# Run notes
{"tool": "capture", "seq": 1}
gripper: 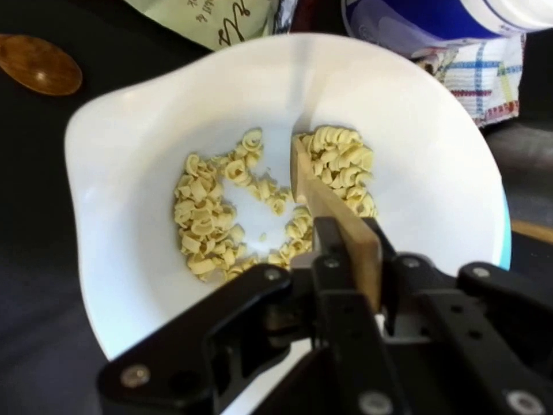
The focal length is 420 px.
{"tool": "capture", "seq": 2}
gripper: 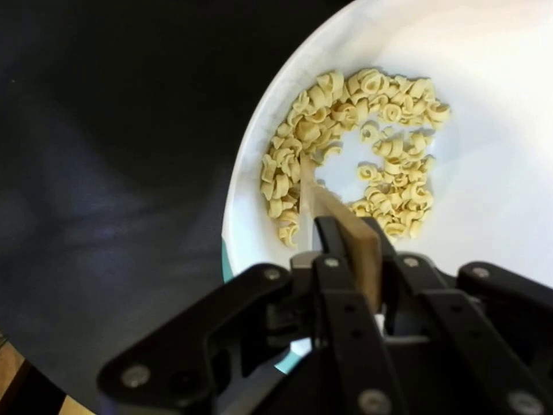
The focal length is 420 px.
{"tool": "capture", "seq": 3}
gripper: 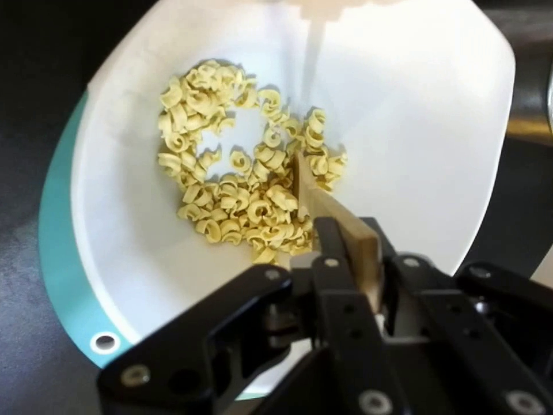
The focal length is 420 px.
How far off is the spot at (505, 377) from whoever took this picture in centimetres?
7.6
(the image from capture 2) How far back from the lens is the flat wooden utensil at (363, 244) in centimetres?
13.9
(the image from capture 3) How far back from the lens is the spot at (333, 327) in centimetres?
9.2
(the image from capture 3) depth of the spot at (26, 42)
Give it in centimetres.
30.9
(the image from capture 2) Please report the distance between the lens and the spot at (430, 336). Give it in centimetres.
9.7
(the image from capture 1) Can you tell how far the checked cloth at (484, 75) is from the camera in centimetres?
44.8
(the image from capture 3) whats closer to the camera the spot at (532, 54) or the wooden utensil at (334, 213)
wooden utensil at (334, 213)
